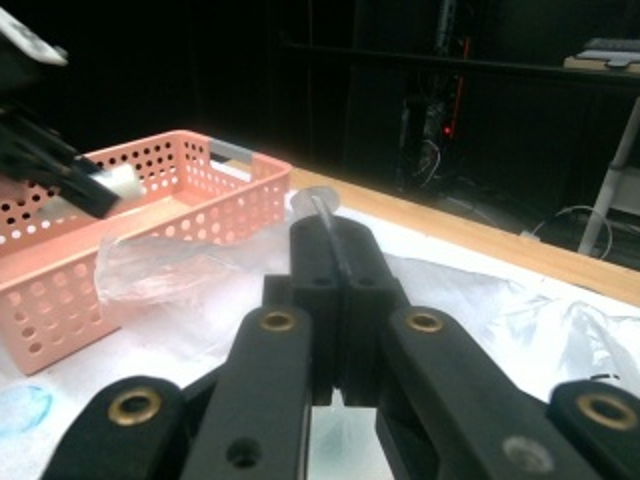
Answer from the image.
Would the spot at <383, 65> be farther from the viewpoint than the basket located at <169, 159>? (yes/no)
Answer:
yes
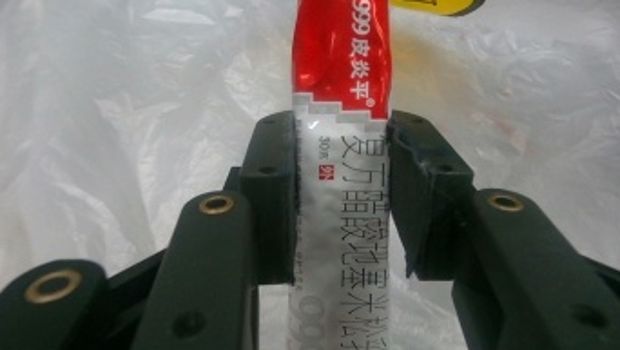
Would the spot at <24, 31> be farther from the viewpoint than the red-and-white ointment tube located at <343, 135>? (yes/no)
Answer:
yes
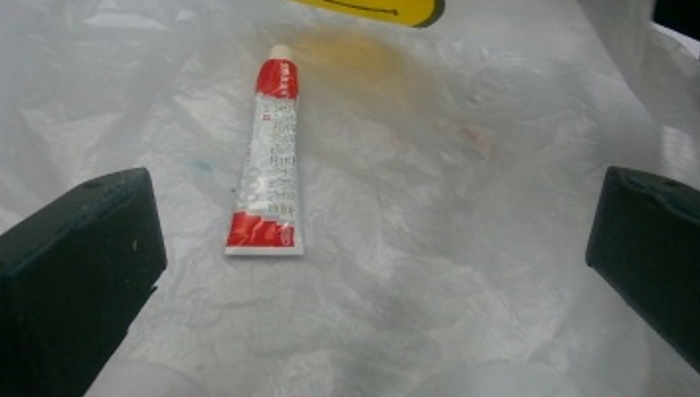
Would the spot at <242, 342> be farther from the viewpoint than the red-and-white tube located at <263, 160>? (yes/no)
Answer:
no
